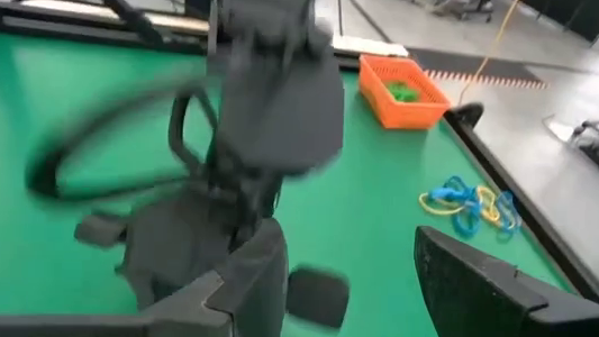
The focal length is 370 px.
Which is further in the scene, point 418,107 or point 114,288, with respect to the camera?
point 418,107

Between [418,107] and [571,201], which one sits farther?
[571,201]

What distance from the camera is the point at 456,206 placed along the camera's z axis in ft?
1.57

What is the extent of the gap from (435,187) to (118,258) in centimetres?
39.4

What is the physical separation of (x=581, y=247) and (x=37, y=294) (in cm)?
215.9

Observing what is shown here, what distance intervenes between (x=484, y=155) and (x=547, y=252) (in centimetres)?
17.4

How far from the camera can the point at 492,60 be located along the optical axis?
346.3cm

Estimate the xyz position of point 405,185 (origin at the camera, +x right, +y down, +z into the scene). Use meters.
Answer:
(0.145, 0.024, 0.491)

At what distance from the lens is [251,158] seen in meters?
0.17

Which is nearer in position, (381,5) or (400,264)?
(400,264)

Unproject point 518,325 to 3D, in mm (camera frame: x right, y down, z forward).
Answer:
(37, 26, 58)

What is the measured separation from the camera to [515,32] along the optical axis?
14.086 feet

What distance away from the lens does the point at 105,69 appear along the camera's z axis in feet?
1.79

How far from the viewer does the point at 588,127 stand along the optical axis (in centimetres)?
252.7

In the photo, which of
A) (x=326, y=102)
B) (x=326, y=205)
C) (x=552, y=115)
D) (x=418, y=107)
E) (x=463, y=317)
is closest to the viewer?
(x=463, y=317)

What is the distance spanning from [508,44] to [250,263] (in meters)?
4.68

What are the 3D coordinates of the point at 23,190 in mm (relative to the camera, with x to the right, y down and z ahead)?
(-265, 21, 365)

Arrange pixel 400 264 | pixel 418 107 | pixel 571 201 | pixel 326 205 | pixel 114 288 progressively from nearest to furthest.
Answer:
1. pixel 114 288
2. pixel 400 264
3. pixel 326 205
4. pixel 418 107
5. pixel 571 201

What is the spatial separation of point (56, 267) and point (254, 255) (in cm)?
31.0

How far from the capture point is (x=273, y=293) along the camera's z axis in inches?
3.31

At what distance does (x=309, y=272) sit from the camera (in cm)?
22.4

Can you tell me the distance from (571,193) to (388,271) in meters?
2.26

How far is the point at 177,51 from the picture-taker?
617 mm
